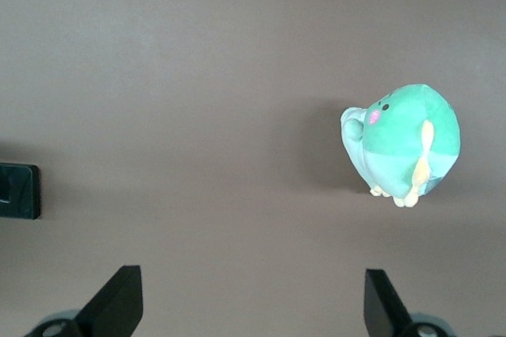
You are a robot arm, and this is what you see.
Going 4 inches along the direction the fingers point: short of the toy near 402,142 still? Yes.
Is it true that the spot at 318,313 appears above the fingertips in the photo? No.
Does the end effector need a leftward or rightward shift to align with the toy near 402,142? Right, that's it.
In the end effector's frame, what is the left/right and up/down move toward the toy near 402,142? You'd move 5.4 inches to the right and 1.2 inches up.
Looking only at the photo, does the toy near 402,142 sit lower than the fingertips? No.
